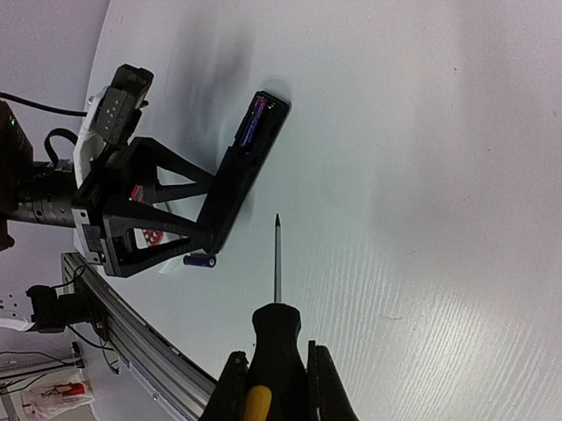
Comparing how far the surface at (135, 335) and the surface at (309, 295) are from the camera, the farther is the surface at (135, 335).
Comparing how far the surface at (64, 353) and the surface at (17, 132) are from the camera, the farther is the surface at (64, 353).
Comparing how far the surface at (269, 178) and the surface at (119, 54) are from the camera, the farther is the surface at (119, 54).
